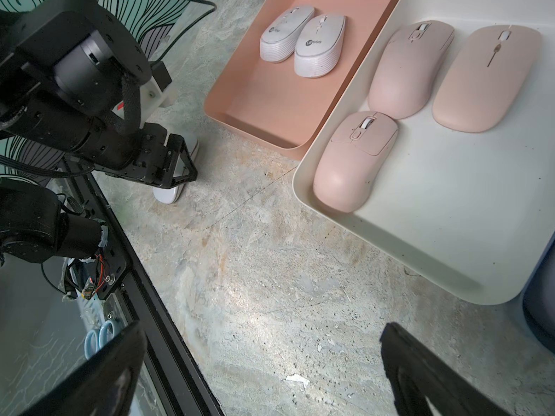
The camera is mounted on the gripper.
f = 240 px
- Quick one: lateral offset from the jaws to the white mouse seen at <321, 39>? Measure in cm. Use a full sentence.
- The arm's lateral step to align the jaws with the white mouse seen at <321, 39> is 7.7 cm to the right.
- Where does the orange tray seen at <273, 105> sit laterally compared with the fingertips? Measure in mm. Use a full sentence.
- The lateral move that lines the hand up with the orange tray seen at <273, 105> is 19 mm to the right.
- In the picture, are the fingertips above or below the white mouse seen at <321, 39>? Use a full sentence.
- The fingertips appear below the white mouse seen at <321, 39> in the picture.
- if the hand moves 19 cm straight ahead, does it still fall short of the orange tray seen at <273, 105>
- Yes
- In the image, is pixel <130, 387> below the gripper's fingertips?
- Yes.
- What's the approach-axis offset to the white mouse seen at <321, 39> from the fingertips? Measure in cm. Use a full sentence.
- The gripper's remaining advance to be level with the white mouse seen at <321, 39> is 29.7 cm.
